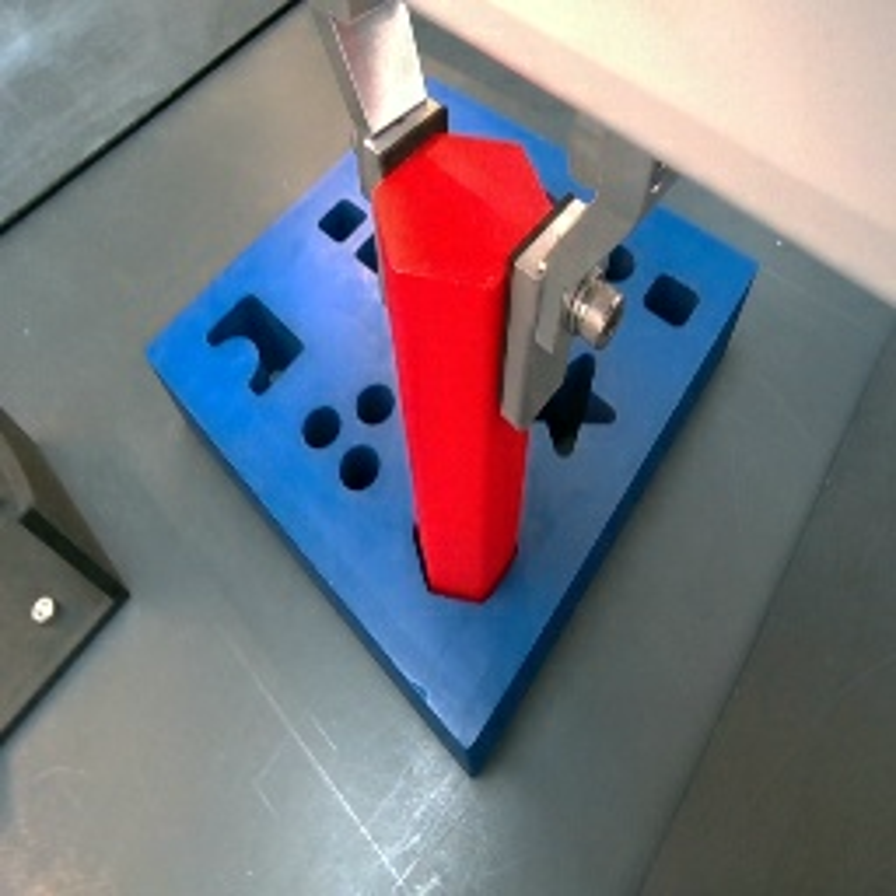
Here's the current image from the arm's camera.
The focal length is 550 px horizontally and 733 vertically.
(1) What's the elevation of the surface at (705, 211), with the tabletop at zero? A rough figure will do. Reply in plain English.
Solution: It's 0 cm up.
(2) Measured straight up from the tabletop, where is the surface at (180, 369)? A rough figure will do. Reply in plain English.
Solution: Its height is 5 cm.
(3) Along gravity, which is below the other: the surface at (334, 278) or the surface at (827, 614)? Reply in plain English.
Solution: It's the surface at (827, 614).
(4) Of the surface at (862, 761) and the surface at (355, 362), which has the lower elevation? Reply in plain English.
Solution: The surface at (862, 761) is lower.
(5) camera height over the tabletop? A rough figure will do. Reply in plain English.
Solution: The camera is at 25 cm.
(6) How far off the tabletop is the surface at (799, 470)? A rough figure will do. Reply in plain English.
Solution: It's 0 cm up.
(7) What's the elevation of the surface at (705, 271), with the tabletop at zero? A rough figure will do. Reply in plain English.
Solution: It's 5 cm up.
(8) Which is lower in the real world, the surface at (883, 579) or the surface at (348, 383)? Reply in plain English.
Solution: The surface at (883, 579) is lower.
